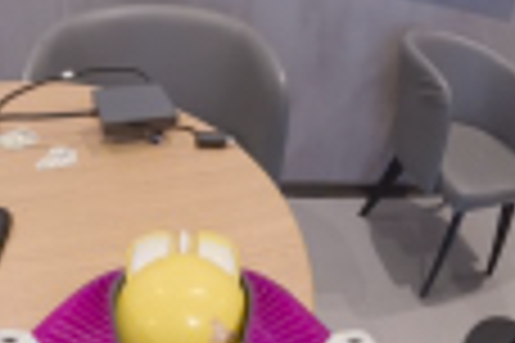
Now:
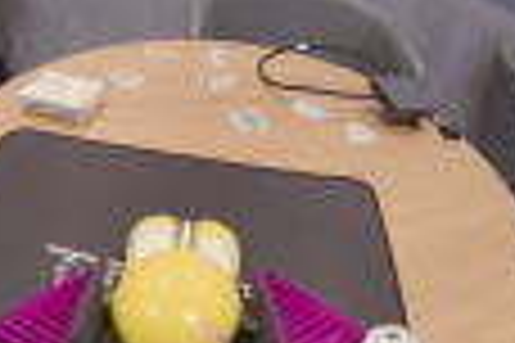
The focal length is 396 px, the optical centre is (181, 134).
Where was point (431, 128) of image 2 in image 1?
[183, 139]
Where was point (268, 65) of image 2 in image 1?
[16, 99]
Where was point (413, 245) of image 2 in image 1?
[30, 285]
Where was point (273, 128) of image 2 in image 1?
out of view
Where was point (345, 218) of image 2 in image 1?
out of view
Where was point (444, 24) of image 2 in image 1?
[336, 28]
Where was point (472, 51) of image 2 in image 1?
[373, 51]
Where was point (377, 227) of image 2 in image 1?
out of view
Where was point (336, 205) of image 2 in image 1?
out of view
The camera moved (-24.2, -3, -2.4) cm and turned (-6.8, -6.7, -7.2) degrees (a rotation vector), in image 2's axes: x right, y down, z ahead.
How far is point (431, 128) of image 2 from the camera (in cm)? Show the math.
Same point in image 1: (183, 139)
Lens distortion: too large to triangulate
Estimated depth ≈ 39.3 cm
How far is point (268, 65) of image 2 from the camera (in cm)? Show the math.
Same point in image 1: (16, 99)
Lens distortion: too large to triangulate
Estimated depth ≈ 47.4 cm
